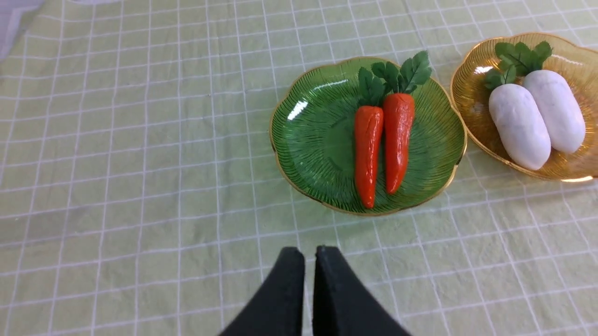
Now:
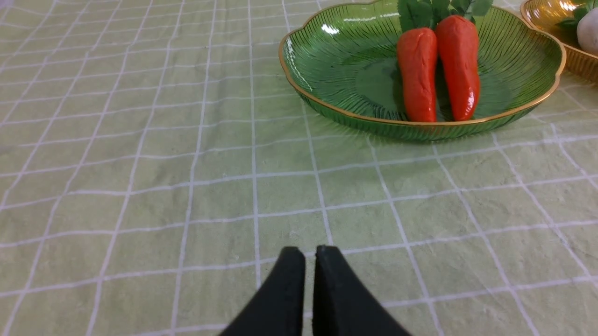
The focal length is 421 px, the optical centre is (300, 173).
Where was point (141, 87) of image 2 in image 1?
[166, 142]
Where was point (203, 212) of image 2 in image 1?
[229, 265]
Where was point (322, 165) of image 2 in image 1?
[300, 226]
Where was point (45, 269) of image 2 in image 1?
[143, 308]
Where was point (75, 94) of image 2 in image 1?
[117, 149]
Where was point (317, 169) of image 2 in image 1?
[297, 229]
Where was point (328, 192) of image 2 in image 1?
[304, 248]
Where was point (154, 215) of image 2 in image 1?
[200, 268]
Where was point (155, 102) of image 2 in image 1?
[180, 160]
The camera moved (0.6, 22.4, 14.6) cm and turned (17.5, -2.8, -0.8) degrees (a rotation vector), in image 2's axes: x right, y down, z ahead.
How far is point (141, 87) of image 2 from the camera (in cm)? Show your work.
In image 1: (166, 142)
Lens distortion: small
Without the rotation = (166, 142) rotated by (-17.5, 2.8, 0.8) degrees = (185, 270)
Parallax in y = 270 - 87 = 183 px
Pixels from centre = 270 - 173 = 97 px
Depth = (focal length * move down - pixels from centre * move ahead) / parallax = (421 * 22.4 - 97 * 14.6) / 183 = (9430.4 - 1416.2) / 183 = 8014.2 / 183 = 43.8 cm
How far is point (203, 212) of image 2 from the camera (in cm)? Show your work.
In image 1: (229, 265)
Lens distortion: small
Without the rotation = (229, 265) rotated by (-17.5, 2.8, 0.8) degrees = (240, 412)
Parallax in y = 412 - 212 = 200 px
Pixels from centre = 412 - 173 = 239 px
Depth = (focal length * move down - pixels from centre * move ahead) / parallax = (421 * 22.4 - 239 * 14.6) / 200 = (9430.4 - 3489.4) / 200 = 5941 / 200 = 29.7 cm
